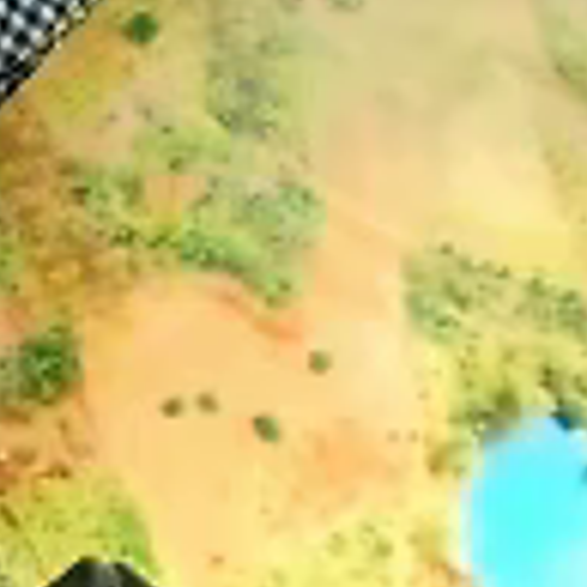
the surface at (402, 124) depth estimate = 562 millimetres
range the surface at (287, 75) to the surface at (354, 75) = 28 millimetres
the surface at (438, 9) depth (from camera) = 586 millimetres
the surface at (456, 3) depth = 587 millimetres
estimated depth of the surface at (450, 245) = 530 millimetres
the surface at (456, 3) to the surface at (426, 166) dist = 78 millimetres
